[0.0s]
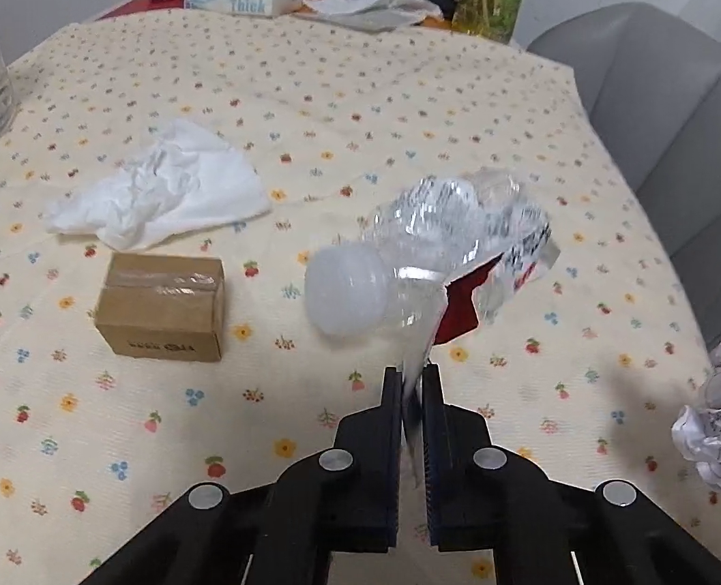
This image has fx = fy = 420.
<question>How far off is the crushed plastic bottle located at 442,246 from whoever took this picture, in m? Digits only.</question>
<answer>0.15</answer>
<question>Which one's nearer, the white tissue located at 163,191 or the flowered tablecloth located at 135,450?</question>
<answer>flowered tablecloth</answer>
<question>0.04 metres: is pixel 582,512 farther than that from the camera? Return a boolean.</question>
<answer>true</answer>
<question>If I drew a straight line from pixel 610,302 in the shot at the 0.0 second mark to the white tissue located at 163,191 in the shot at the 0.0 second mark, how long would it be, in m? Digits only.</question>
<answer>0.24</answer>
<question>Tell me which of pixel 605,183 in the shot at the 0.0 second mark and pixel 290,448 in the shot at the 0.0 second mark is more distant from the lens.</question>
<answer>pixel 605,183 in the shot at the 0.0 second mark</answer>
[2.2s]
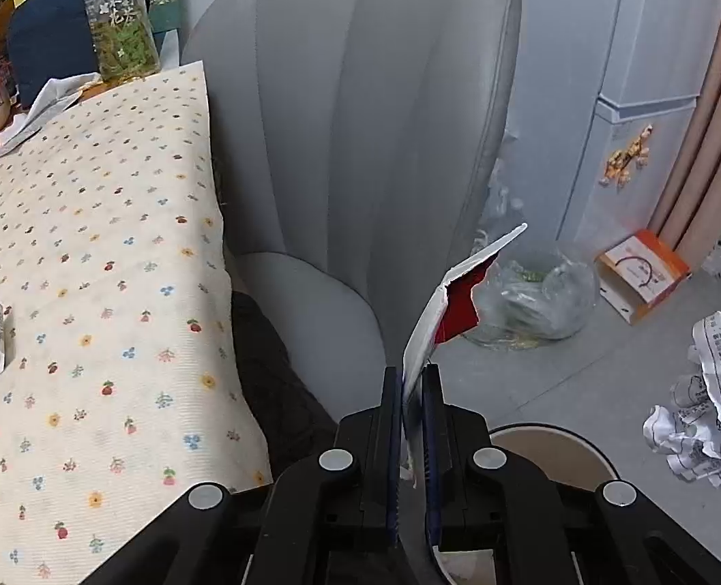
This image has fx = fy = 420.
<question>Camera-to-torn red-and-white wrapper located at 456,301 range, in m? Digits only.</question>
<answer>0.11</answer>
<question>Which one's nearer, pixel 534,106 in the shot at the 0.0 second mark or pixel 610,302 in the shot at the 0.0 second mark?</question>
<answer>pixel 610,302 in the shot at the 0.0 second mark</answer>
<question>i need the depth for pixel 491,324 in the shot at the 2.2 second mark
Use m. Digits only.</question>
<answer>0.96</answer>
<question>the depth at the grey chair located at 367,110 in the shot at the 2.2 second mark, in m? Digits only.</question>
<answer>0.43</answer>
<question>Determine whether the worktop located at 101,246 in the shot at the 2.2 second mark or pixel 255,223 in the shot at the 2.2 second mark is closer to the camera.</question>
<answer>worktop located at 101,246 in the shot at the 2.2 second mark</answer>
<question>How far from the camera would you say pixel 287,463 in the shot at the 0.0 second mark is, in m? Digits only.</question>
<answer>0.14</answer>
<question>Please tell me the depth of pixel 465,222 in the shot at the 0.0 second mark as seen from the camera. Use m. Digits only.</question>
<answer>0.16</answer>
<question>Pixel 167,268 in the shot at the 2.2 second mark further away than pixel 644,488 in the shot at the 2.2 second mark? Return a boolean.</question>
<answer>false</answer>
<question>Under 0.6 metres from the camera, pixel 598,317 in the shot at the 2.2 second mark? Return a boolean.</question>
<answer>false</answer>
